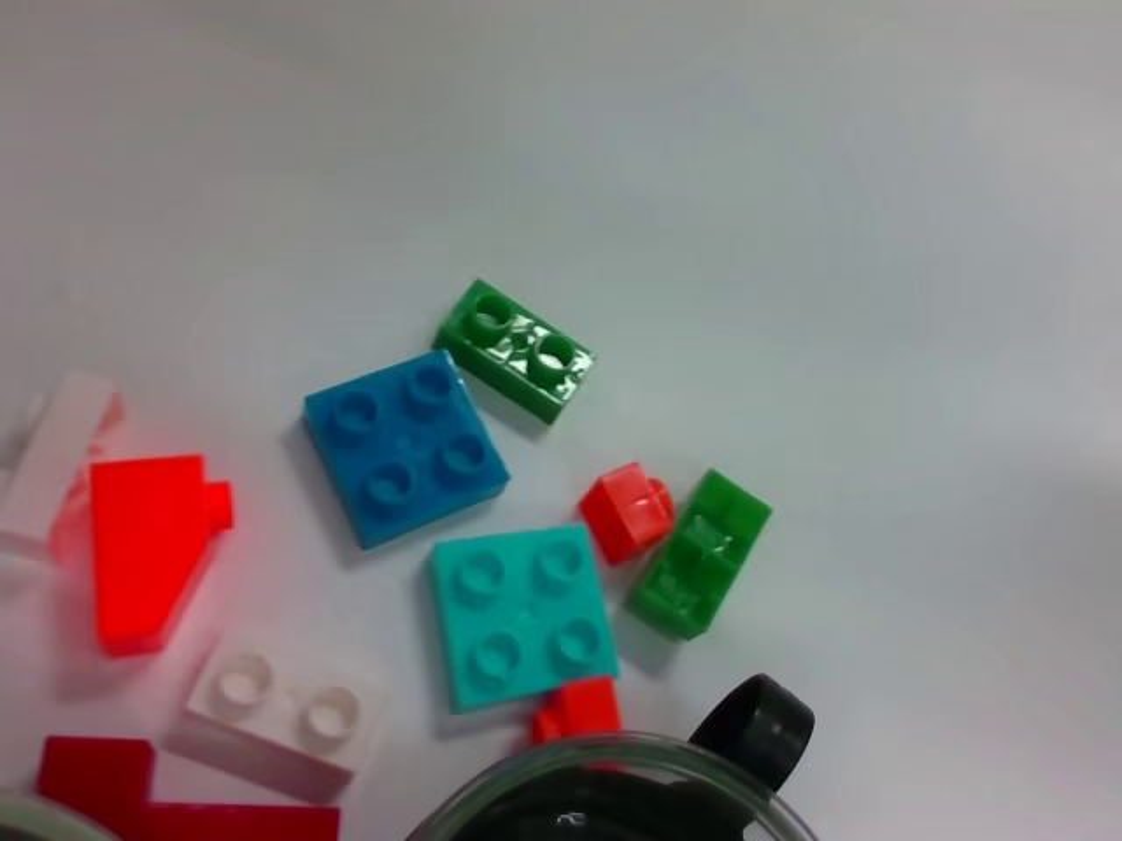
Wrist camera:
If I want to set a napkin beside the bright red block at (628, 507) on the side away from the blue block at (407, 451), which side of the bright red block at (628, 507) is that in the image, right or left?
right
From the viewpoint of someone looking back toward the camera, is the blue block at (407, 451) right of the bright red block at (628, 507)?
yes
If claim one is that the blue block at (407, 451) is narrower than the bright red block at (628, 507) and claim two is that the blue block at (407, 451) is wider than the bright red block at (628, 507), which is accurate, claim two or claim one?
claim two
